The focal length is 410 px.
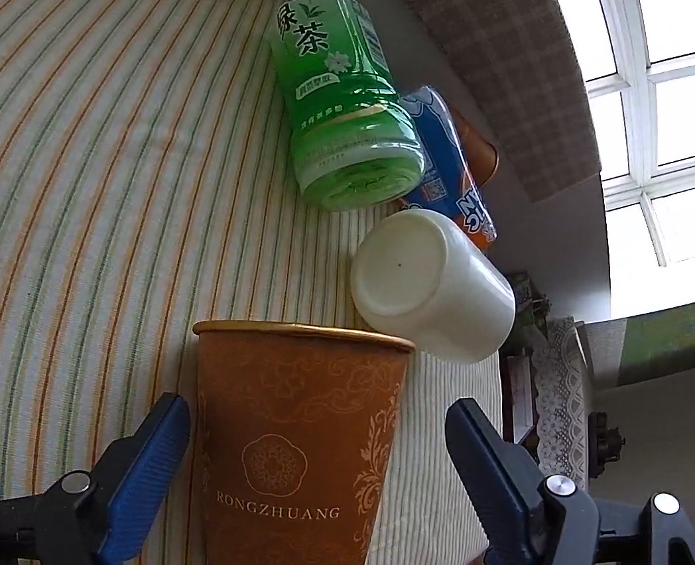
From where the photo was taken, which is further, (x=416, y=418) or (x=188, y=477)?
(x=416, y=418)

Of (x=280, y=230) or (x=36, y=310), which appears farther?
(x=280, y=230)

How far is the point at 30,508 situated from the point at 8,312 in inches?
2.23

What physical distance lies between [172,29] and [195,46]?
1.5 centimetres

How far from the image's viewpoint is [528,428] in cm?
91.2

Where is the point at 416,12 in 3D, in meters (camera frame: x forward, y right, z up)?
(0.303, 0.066, 0.239)

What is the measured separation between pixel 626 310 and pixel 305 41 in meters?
1.109

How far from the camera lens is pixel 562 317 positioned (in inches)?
44.91

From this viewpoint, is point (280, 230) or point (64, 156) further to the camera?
point (280, 230)

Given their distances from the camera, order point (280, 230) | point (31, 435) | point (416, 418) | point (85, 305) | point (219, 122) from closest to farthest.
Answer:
point (31, 435), point (85, 305), point (219, 122), point (280, 230), point (416, 418)

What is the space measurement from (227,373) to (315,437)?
0.029 metres

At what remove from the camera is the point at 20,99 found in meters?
0.092

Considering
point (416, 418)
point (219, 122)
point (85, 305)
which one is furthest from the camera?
point (416, 418)

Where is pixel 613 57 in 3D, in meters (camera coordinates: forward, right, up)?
(1.088, 0.990, 0.819)

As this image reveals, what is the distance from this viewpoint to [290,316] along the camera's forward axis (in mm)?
183

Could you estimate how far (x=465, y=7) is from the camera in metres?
0.293

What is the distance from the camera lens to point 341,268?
227 millimetres

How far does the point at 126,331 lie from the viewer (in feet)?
0.380

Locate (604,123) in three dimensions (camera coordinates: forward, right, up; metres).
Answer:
(1.409, 1.116, 0.685)

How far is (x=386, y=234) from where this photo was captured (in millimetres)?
220

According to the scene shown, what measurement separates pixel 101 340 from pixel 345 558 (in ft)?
0.324

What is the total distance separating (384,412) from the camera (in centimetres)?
11.1

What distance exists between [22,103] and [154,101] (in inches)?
2.26
